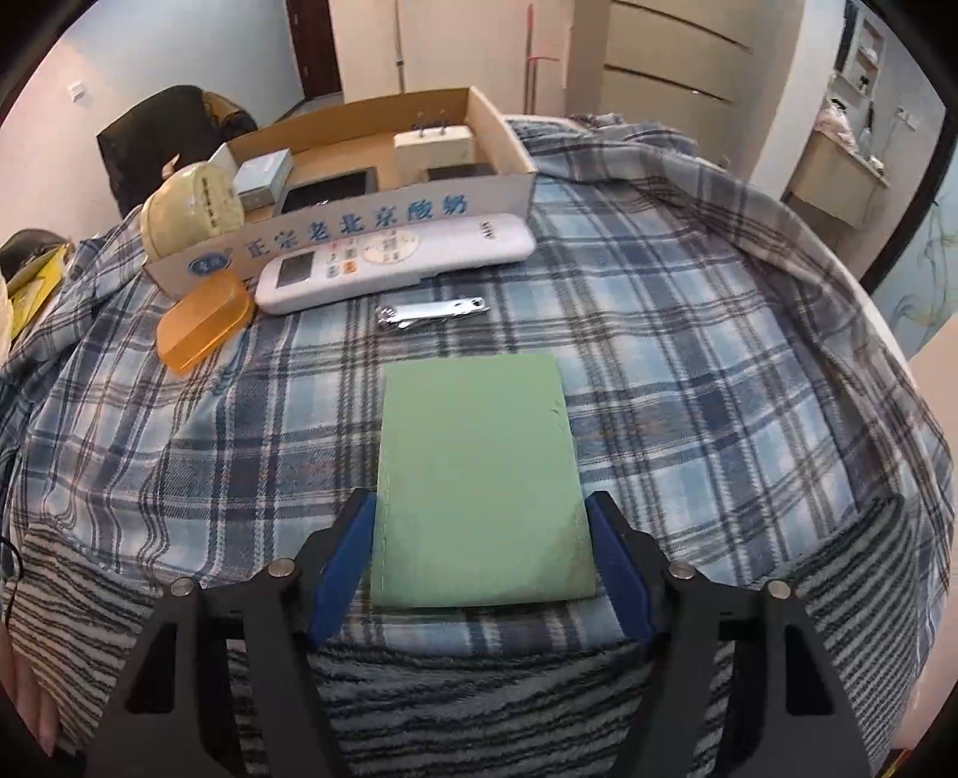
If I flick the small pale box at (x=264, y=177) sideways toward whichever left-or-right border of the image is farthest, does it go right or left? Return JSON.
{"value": "right"}
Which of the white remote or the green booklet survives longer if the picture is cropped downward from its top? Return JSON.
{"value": "the green booklet"}
